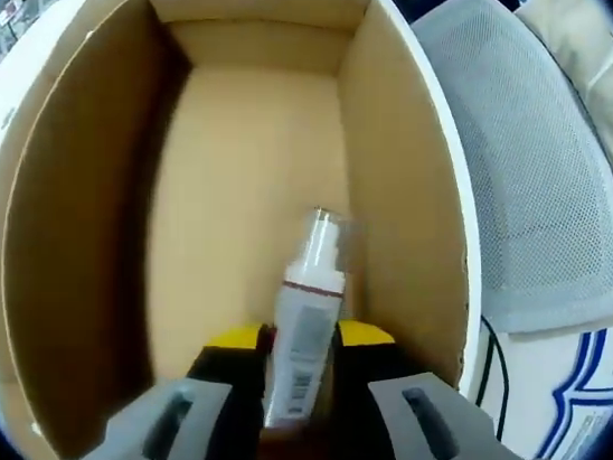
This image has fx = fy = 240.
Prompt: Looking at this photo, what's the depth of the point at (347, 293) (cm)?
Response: 13.9 centimetres

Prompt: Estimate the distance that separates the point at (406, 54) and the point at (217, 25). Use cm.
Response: 12.9 centimetres

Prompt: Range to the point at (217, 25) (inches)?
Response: 4.3 inches

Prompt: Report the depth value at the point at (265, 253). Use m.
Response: 0.132 metres

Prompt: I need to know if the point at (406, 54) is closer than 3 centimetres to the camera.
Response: no

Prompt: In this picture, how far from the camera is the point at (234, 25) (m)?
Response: 0.113 metres

